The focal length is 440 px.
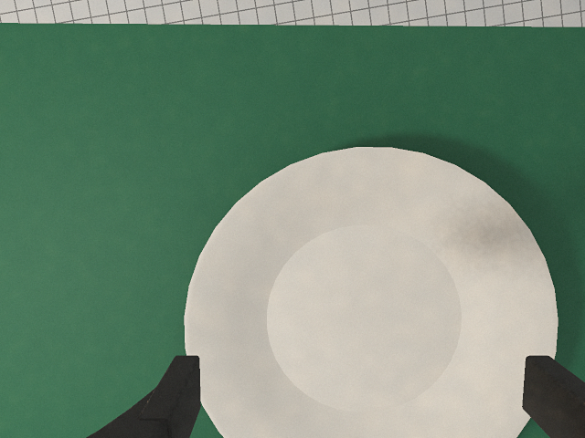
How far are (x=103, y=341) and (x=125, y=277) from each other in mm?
41

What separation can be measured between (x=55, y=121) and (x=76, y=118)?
0.012 m

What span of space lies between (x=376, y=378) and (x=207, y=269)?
116mm

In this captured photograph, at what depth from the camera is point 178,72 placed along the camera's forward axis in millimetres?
242

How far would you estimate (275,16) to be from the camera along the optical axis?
0.237 meters

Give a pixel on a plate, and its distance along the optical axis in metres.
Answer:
(369, 304), 0.249 metres

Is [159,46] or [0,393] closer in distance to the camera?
[159,46]

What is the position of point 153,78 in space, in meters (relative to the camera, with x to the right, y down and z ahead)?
(-0.077, -0.078, 0.243)

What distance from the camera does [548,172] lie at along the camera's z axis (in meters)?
0.242

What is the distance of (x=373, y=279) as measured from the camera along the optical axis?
0.248m

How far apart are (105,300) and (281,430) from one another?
0.125 m

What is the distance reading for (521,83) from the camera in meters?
0.238

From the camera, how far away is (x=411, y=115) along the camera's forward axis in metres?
0.241

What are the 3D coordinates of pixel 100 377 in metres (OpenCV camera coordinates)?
(-0.114, 0.094, 0.263)

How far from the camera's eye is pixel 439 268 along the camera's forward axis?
0.807ft

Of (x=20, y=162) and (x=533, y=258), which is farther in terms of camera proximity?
(x=20, y=162)

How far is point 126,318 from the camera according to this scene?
0.258m

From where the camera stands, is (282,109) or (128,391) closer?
(282,109)
